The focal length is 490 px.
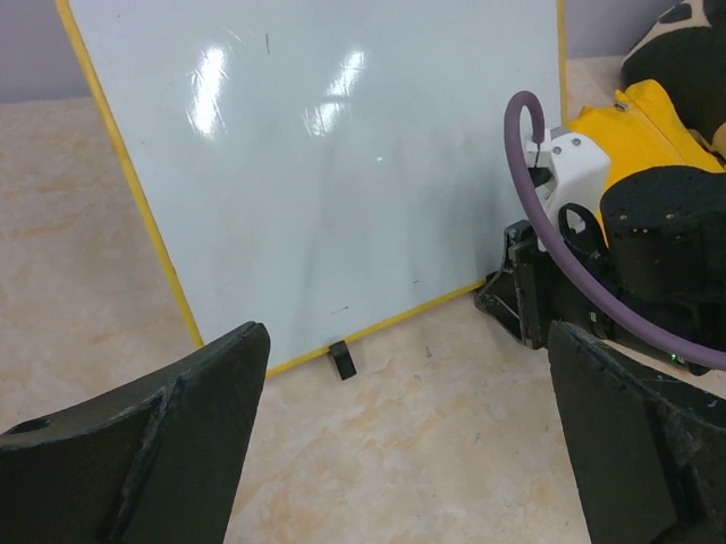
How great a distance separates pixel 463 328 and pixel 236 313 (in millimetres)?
202

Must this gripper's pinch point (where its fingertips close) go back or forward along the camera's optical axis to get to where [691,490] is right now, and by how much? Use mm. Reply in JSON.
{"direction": "back", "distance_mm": 79}

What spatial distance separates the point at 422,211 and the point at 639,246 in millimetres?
180

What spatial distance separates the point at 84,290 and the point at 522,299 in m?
0.366

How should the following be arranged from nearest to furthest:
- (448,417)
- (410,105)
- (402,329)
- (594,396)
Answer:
(594,396)
(410,105)
(448,417)
(402,329)

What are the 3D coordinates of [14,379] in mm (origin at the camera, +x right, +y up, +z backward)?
(-264, -81, -394)

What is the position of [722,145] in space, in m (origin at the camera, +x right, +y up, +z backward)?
(0.426, 0.151, -0.541)

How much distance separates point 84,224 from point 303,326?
25.3 cm

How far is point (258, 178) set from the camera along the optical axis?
328 mm

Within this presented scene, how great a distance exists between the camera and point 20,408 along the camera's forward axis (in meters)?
0.382

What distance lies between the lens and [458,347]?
0.429 meters

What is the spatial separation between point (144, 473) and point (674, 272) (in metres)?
0.249

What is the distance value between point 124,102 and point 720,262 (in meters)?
0.331

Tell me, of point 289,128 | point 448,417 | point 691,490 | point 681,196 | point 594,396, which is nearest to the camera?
point 691,490

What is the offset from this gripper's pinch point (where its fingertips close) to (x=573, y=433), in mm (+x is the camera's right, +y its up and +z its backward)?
(41, -22, 28)

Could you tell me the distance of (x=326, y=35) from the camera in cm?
31.8

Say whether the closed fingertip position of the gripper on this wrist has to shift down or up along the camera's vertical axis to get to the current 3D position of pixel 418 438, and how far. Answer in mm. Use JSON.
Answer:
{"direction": "down", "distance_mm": 112}

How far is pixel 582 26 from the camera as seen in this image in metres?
0.660

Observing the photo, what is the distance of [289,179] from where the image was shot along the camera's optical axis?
336 millimetres

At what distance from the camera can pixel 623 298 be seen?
0.915 feet

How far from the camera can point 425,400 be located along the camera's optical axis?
0.401m

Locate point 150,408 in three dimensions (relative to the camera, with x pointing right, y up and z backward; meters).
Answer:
(-0.036, -0.023, -0.087)

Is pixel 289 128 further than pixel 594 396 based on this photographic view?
Yes

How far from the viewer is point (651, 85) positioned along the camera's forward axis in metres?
0.525

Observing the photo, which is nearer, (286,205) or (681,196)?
(681,196)

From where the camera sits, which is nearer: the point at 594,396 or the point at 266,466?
the point at 594,396

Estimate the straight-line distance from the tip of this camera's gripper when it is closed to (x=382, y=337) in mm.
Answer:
285
